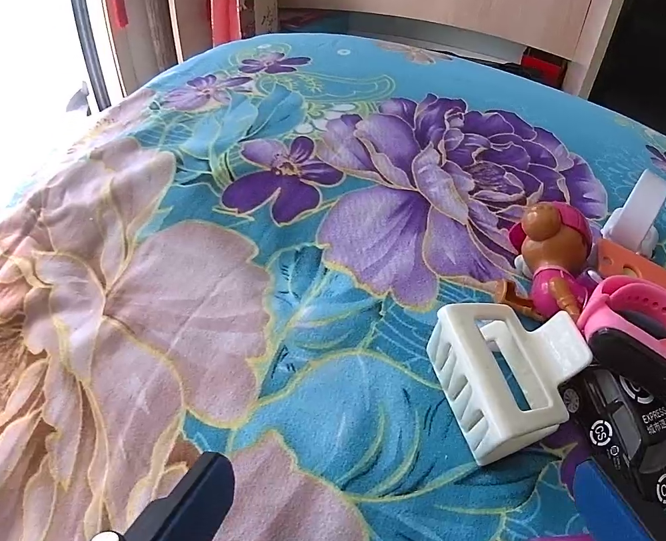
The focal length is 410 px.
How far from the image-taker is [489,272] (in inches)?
7.34

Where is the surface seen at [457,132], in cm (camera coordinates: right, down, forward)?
(8.4, -10.0, 27.0)

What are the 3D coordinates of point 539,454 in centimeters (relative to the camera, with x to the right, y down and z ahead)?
(7.5, 6.6, 12.5)

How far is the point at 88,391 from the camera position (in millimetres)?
149

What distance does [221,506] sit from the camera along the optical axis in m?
0.098

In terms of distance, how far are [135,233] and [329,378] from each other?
0.443 feet

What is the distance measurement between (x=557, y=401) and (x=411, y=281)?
0.275ft

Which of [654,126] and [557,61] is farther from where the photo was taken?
[557,61]

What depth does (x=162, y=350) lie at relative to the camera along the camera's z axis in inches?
6.30

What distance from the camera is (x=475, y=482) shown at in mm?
121

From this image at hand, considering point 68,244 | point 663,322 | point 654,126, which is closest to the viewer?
point 663,322

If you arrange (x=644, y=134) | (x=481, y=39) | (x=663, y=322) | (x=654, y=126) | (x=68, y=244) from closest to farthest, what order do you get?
(x=663, y=322) < (x=68, y=244) < (x=644, y=134) < (x=654, y=126) < (x=481, y=39)

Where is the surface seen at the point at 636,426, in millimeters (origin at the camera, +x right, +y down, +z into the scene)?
(104, 51, 105)

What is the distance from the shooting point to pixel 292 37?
414 mm

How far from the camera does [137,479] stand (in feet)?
0.413

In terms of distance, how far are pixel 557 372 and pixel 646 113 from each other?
1264mm

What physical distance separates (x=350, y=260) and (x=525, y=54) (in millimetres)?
1394

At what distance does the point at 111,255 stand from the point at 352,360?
0.466ft

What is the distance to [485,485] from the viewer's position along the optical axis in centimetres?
12.0

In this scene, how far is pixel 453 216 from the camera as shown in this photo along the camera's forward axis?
211mm

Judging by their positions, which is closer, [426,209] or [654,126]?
[426,209]

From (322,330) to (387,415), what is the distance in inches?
1.75
